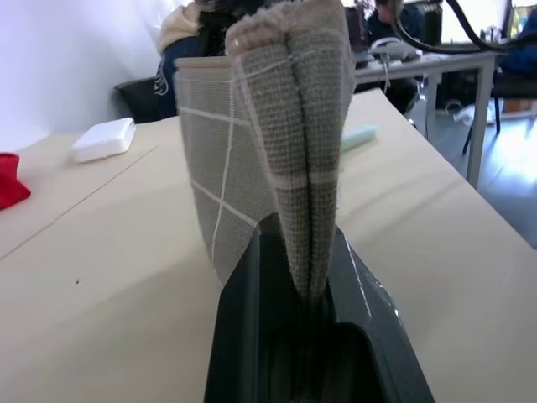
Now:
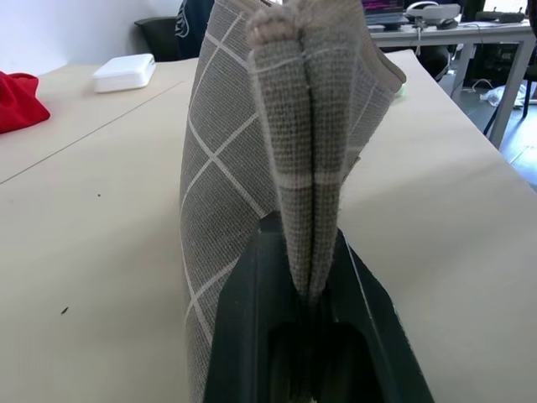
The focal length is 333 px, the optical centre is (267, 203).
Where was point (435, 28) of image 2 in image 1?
[400, 62]
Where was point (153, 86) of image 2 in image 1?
[134, 149]
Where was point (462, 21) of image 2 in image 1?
[424, 54]
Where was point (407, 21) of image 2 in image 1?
[373, 58]
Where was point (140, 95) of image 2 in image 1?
[122, 160]
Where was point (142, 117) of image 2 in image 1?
[124, 183]
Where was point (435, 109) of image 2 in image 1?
[409, 146]
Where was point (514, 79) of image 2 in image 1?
[482, 100]
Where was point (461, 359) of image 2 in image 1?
out of view
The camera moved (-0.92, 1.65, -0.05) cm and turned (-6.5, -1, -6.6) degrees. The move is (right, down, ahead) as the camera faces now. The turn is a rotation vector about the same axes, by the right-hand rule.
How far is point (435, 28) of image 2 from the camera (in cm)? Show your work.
Same point in image 1: (400, 62)
Lens distortion: small
Corrected for the turn = (400, 62) rotated by (6.5, 1, 6.6) degrees = (433, 32)
Parallax in y = 32 - 28 = 4 px, too small to triangulate
Depth by eye: about 95.7 cm
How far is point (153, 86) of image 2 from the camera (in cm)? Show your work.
Same point in image 1: (134, 149)
Lens distortion: small
Corrected for the turn = (134, 149) rotated by (6.5, 1, 6.6) degrees = (147, 95)
Parallax in y = 95 - 86 = 9 px, too small to triangulate
Depth by eye: about 52.8 cm
